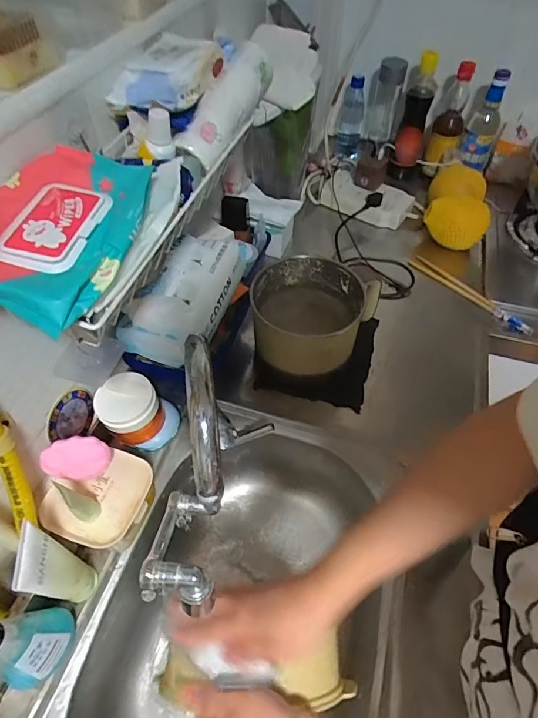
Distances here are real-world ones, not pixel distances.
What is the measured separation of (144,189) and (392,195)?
0.741 m

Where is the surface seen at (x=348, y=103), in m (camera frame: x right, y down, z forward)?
(0.197, -0.633, 1.031)

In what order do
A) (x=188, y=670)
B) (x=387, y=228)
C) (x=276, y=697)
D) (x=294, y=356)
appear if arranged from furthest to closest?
(x=387, y=228) → (x=294, y=356) → (x=188, y=670) → (x=276, y=697)

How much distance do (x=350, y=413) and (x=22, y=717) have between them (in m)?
0.523

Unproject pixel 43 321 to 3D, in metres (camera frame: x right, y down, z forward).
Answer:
(-0.159, -0.026, 0.293)

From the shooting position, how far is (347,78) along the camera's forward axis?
38.80 inches

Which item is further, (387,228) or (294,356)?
(387,228)

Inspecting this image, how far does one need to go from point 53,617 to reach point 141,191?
0.444 metres

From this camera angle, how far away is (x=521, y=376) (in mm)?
793

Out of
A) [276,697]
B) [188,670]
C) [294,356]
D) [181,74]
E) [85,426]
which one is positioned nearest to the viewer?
[276,697]

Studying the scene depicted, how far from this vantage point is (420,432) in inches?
25.51

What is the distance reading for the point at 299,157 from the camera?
3.132 ft

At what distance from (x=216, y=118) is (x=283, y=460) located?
0.508m

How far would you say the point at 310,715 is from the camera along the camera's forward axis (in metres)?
0.324

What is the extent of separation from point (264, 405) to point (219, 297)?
7.28 inches

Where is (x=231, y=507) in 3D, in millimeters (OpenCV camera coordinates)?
(-65, 254, 714)

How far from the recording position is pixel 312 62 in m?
0.766

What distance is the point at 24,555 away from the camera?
1.264 ft

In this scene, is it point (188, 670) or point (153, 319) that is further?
point (153, 319)

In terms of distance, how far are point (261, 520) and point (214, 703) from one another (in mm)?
372

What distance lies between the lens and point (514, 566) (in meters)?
0.337

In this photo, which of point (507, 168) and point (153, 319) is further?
point (507, 168)

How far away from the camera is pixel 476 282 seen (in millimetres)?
991
